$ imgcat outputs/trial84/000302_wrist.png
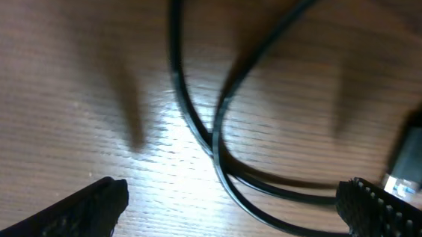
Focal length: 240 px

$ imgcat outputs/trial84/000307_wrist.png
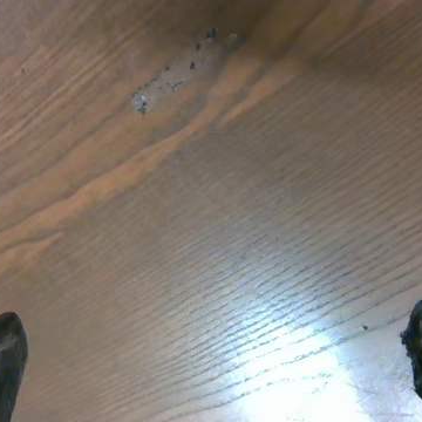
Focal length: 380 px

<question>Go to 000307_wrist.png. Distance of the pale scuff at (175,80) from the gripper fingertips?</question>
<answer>0.198 meters.</answer>
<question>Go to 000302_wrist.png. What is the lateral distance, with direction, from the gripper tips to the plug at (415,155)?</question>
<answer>Right by 0.085 meters.</answer>
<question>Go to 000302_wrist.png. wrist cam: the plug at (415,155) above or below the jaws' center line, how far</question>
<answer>Up by 0.003 meters.</answer>
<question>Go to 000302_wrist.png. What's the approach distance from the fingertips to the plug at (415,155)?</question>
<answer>0.020 meters.</answer>
